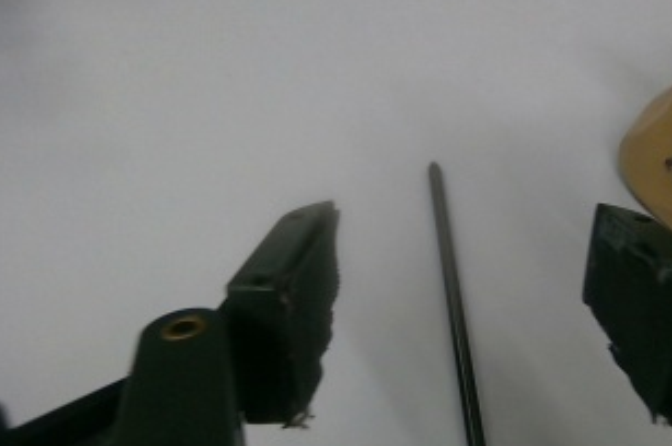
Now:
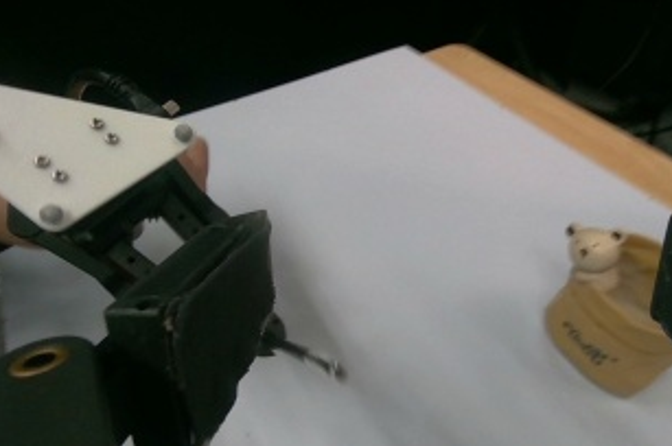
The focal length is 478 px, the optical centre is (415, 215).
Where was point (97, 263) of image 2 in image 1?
moved
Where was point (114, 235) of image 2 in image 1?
moved
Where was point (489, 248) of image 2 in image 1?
[519, 51]
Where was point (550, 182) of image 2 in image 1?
out of view
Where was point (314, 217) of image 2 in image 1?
[238, 23]
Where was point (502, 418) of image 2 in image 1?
[556, 324]
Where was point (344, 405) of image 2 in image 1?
hidden
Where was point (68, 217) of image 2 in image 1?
out of view
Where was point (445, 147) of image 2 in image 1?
out of view
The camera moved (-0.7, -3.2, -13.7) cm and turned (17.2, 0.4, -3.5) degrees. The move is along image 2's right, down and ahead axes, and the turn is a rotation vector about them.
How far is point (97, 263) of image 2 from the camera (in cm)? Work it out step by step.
In image 1: it moved, so can't triangulate
Estimated depth ≈ 21.0 cm
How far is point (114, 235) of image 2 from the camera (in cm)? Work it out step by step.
In image 1: it moved, so can't triangulate
Estimated depth ≈ 21.5 cm
